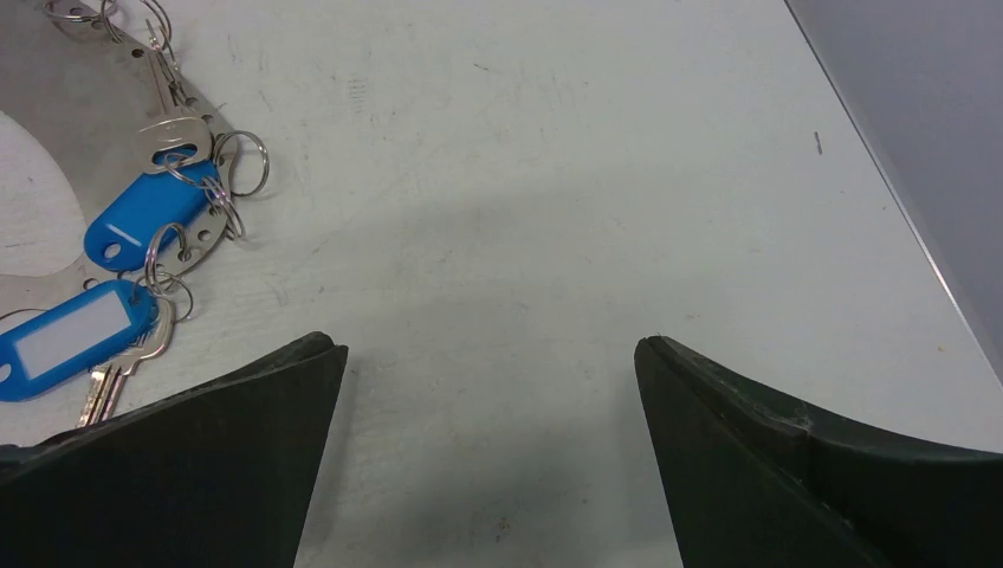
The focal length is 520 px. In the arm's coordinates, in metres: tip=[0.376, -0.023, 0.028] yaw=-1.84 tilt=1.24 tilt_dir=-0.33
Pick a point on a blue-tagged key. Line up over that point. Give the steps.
Blue-tagged key: pixel (71, 337)
Where the gripper would land: (472, 367)
Gap right in the image: about -0.127 m
Gap up in the image: about 0.004 m
Image right, in the arm's axes = (cos(yaw), sin(yaw)) = (cos(-1.84), sin(-1.84)) = (-0.266, -0.964)
Image up, in the arm's axes = (-sin(yaw), cos(yaw)) = (0.964, -0.266)
Move = gap right * image right + gap up * image up = -0.127 * (-0.266, -0.964) + 0.004 * (0.964, -0.266) = (0.038, 0.121) m
New position = tip + move = (0.376, -0.023) + (0.038, 0.121) = (0.414, 0.098) m
Distance to move = sqrt(0.038^2 + 0.121^2) = 0.127 m
Lined up to begin with (within 0.02 m)? 0.127 >= 0.02, so no
